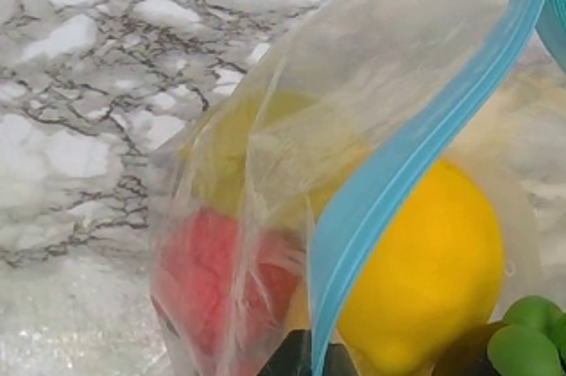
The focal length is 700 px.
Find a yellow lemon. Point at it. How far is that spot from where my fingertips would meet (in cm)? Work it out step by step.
Where the fingertips would meet: at (313, 360), depth ≈ 14.9 cm
Yellow lemon: at (428, 285), depth ≈ 23.0 cm
Forward = object depth − fingertip depth = 23.0 − 14.9 = 8.1 cm
Right of the fingertips ≈ 3.4 cm
Down from the fingertips ≈ -1.4 cm
Total distance = √(forward² + right² + down²) = √(8.1² + 3.4² + (-1.4)²) = 8.9 cm
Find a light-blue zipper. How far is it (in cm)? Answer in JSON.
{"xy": [357, 217], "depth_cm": 12.7}
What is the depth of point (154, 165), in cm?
36.1
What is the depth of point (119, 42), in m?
0.368
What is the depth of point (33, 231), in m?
0.346
